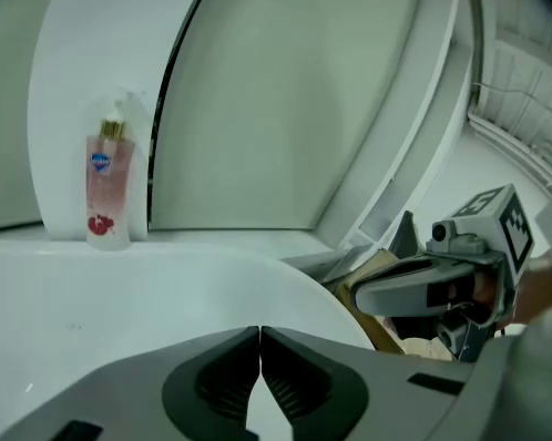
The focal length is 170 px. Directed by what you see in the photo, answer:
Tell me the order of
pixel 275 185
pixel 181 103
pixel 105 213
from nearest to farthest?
1. pixel 105 213
2. pixel 181 103
3. pixel 275 185

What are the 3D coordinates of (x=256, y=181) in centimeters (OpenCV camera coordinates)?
(-6.5, -13.7, 57.3)

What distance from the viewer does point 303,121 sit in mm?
537

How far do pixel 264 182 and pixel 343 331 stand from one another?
0.512 metres

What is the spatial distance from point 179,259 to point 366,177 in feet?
2.725

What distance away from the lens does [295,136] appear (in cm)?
55.6

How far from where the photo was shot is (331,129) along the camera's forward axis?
62.0 cm

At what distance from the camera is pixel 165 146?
1.164ft

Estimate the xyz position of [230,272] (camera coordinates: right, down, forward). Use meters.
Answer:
(-0.113, 0.126, 0.387)

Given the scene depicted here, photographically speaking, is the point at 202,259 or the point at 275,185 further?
the point at 275,185

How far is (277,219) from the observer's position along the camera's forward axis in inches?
29.41

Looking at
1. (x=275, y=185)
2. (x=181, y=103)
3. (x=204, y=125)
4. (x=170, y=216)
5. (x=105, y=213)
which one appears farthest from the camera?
(x=275, y=185)

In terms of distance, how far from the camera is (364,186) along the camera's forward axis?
773 mm

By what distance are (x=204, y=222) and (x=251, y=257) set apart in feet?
0.821

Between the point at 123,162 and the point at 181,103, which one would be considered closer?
the point at 123,162

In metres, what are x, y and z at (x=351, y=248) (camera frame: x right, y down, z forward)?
(0.509, 0.179, 1.072)

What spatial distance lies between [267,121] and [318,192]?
423 millimetres

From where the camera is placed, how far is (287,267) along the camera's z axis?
16.45 inches

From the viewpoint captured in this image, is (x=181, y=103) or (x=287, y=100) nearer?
(x=181, y=103)

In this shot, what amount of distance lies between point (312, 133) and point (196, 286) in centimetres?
61.9

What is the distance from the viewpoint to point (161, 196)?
41.2 cm

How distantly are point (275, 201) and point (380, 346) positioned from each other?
58.6 centimetres

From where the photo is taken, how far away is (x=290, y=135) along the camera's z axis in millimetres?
544
